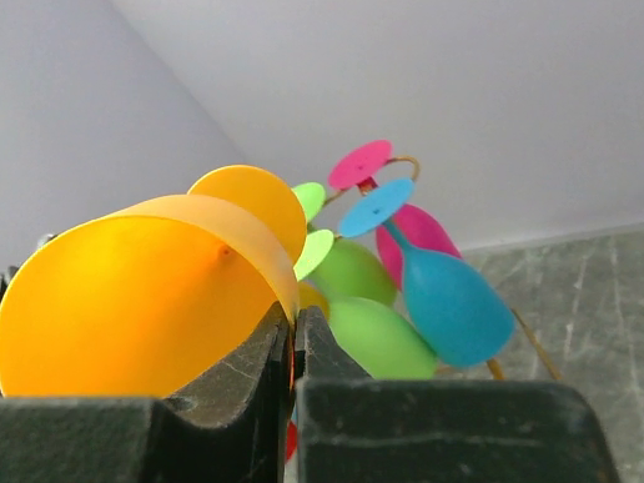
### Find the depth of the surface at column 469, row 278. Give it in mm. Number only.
434

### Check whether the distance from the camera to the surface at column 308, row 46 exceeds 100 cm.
No.

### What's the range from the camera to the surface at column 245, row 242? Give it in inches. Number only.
5.2

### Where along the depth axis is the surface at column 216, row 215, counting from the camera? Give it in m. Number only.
0.142

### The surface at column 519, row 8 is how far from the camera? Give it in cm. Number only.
56.9

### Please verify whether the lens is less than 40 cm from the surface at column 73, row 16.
No.

